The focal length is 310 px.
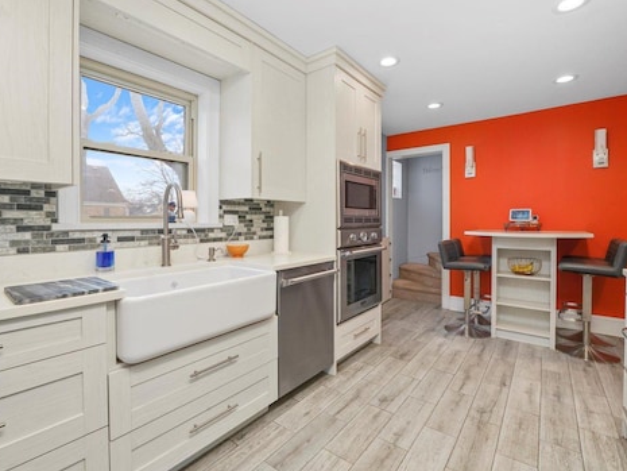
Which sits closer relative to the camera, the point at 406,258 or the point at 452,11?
the point at 452,11

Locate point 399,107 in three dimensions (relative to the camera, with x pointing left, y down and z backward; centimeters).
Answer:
(-97, -147, -346)

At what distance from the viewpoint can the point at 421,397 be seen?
215 centimetres

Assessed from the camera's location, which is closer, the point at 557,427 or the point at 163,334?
the point at 163,334

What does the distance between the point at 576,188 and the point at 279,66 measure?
3376 millimetres

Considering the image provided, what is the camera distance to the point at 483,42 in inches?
86.2

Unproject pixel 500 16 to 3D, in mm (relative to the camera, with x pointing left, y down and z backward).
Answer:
(-1170, -1378, -1902)

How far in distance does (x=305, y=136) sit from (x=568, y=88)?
8.58 ft

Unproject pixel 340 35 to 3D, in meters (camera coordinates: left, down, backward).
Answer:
(-0.19, -1.42, -2.12)

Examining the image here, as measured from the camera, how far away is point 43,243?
144cm

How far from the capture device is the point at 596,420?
1.94m

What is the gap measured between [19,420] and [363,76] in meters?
2.92

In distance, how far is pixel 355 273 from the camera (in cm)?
260

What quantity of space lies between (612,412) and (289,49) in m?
3.21

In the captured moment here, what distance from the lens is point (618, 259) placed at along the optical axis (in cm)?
254

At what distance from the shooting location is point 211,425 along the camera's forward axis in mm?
1552

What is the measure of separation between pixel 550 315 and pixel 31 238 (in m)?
3.90

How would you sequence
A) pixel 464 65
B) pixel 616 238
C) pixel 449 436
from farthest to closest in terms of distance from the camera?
pixel 616 238 > pixel 464 65 > pixel 449 436

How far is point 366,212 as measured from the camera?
8.95 feet

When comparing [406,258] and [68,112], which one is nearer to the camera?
[68,112]

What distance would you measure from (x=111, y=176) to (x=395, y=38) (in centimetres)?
212

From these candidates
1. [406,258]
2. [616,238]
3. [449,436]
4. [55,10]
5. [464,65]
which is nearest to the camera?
[55,10]

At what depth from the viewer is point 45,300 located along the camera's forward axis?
102 centimetres
